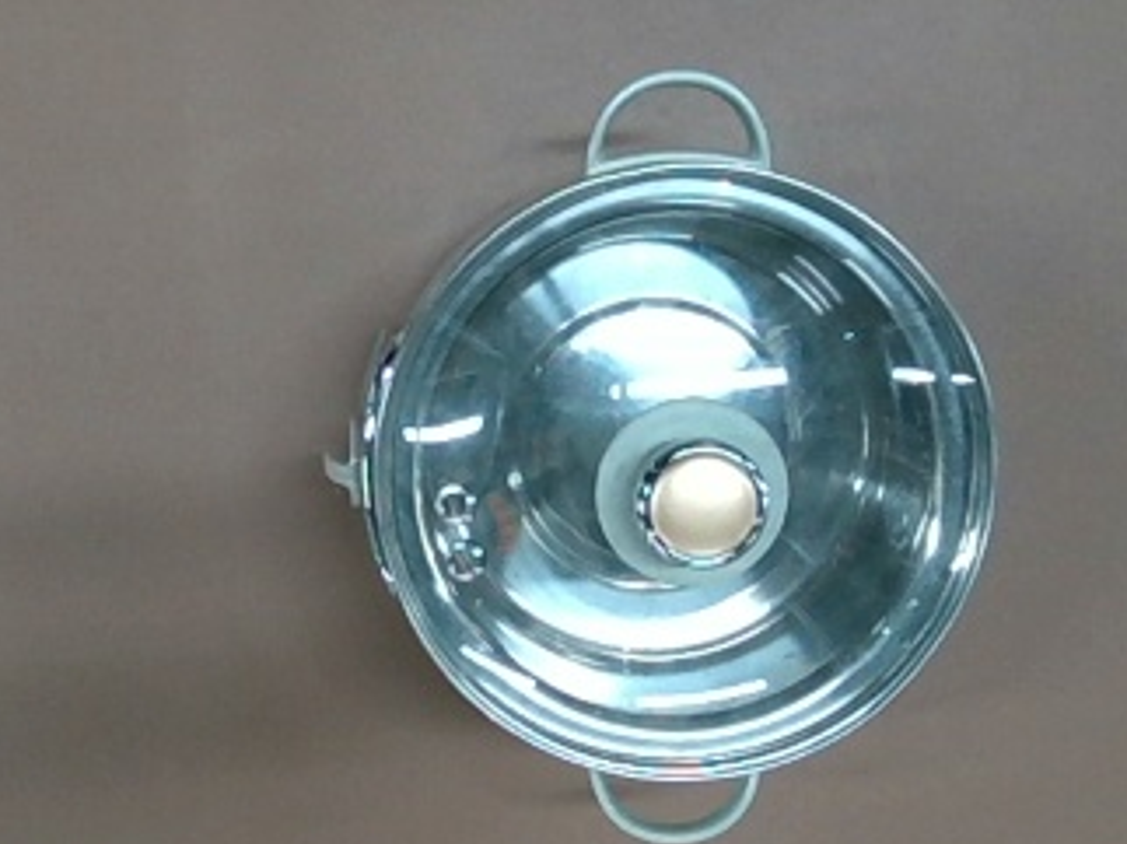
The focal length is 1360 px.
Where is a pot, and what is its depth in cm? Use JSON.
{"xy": [666, 474], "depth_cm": 47.2}
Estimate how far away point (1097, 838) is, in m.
0.678
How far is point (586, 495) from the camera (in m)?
0.612
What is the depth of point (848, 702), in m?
0.539
